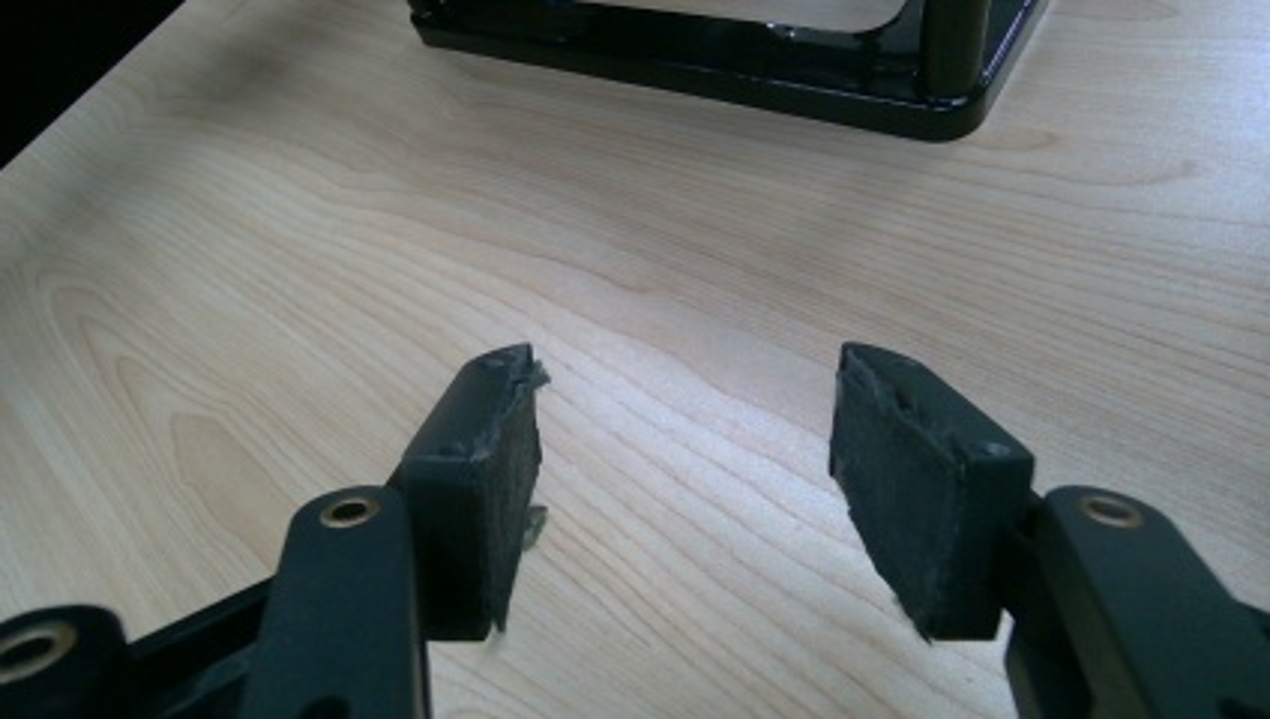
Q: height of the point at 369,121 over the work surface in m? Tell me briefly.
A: It's 0.000 m up.
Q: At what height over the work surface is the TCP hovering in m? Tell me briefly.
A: I'd estimate 0.066 m.
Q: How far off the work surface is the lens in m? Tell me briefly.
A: The camera is at 0.165 m.
